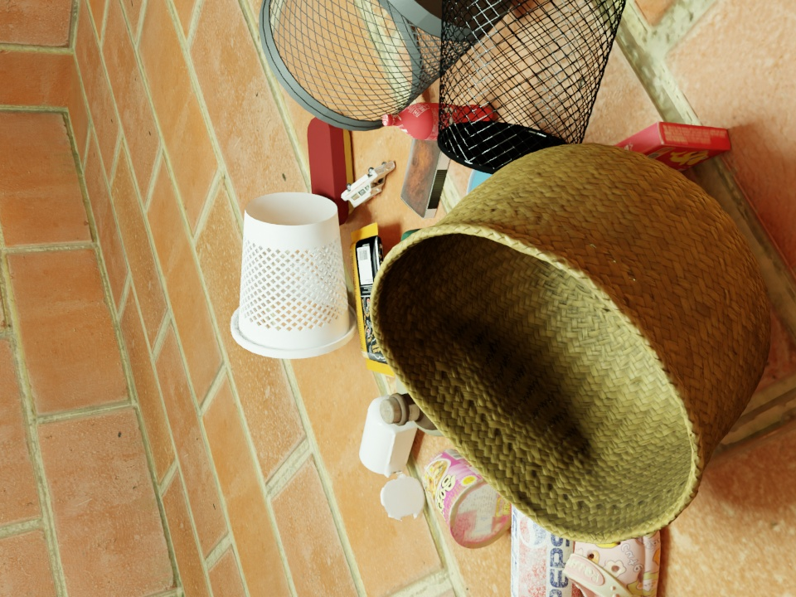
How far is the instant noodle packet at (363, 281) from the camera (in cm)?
114.6
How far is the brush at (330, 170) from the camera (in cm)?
120.9
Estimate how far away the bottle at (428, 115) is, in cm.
87.0
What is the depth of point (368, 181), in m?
1.11
